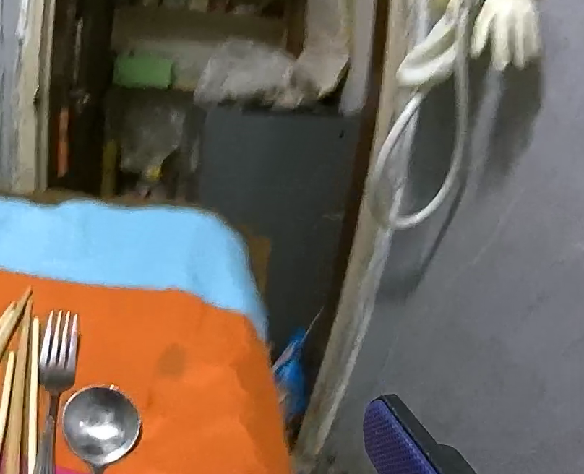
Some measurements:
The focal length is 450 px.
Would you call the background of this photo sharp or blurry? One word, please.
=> Blurry
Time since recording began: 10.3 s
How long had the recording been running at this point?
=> 10.3 seconds
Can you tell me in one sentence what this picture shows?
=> A fork, a round-bowled metal spoon or ladle and some wooden chopsticks lie on an orange and light blue cloth, with a grey wall, a looped white cable and a cluttered doorway behind.
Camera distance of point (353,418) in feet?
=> 3.5
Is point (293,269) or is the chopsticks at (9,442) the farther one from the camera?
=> point (293,269)
